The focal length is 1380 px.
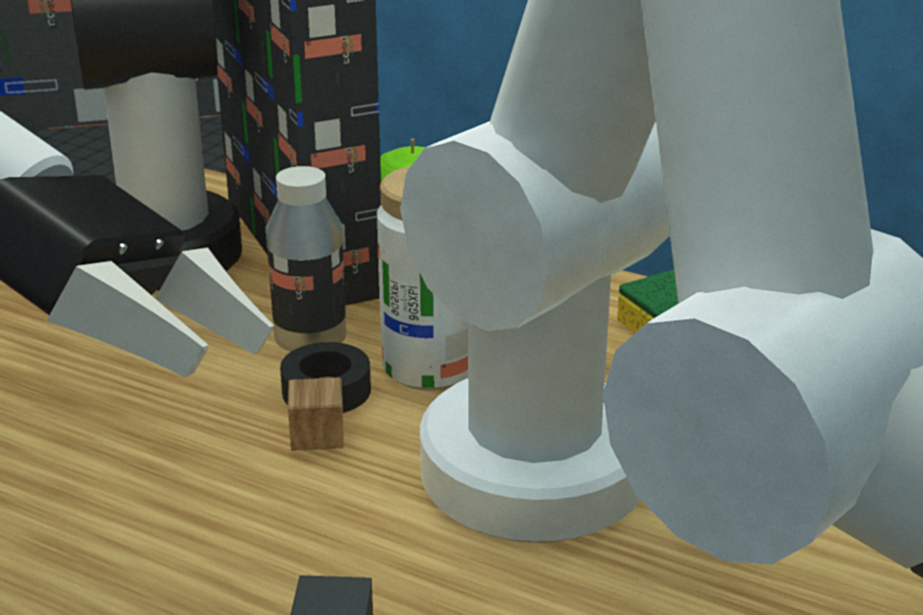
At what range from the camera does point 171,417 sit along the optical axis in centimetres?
82.4

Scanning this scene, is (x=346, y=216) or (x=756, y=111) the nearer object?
(x=756, y=111)

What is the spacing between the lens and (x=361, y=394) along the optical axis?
831mm

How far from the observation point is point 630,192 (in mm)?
665

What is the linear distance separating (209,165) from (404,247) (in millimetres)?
2333

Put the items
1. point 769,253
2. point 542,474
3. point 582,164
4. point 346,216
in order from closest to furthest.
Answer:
point 769,253, point 582,164, point 542,474, point 346,216

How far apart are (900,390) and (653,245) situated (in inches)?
9.13

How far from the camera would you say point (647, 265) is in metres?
1.362

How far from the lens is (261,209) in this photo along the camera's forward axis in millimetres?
996

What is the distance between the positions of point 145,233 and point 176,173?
0.335m

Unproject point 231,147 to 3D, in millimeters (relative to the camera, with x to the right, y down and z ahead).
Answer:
(-174, -121, 1042)

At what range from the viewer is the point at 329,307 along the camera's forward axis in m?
0.877

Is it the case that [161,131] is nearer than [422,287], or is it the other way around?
[422,287]

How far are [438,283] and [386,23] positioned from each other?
0.756 meters

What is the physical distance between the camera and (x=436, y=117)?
1408 millimetres

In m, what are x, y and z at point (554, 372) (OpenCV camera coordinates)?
(0.047, 0.033, 0.698)

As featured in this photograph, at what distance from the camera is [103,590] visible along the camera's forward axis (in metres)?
0.689
